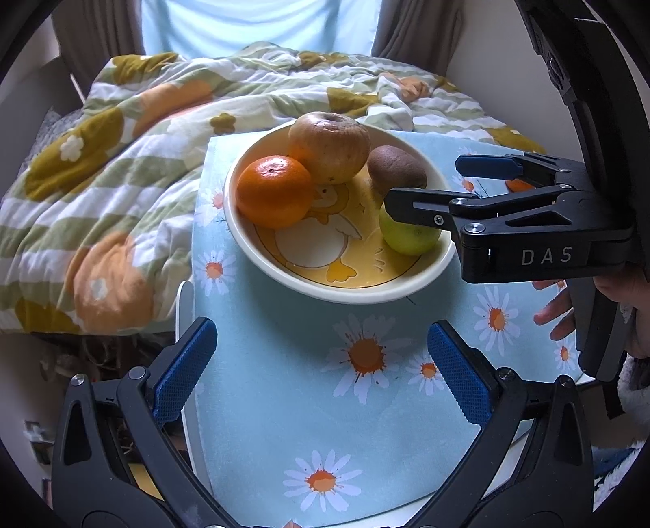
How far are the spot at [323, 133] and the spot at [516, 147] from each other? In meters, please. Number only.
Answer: 0.758
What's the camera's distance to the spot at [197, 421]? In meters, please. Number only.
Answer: 0.122
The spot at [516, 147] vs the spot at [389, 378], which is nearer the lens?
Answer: spot at [389, 378]
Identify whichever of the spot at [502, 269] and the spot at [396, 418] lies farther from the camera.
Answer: spot at [396, 418]
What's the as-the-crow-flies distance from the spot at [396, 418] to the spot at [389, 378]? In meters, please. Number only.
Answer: 0.031
